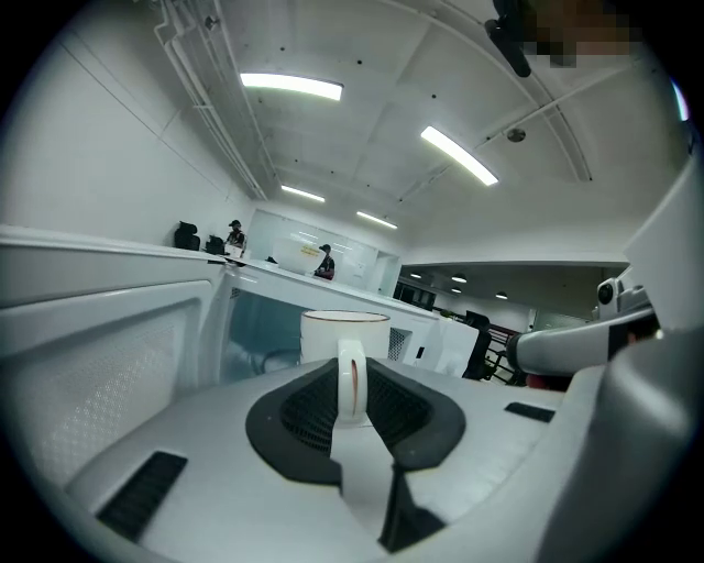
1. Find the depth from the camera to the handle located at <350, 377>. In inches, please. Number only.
3.7
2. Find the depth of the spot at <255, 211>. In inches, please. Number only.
187.3
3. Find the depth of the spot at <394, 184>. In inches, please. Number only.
153.3
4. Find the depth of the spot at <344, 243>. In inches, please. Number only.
212.2
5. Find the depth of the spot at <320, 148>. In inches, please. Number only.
129.6
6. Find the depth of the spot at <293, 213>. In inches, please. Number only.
197.2
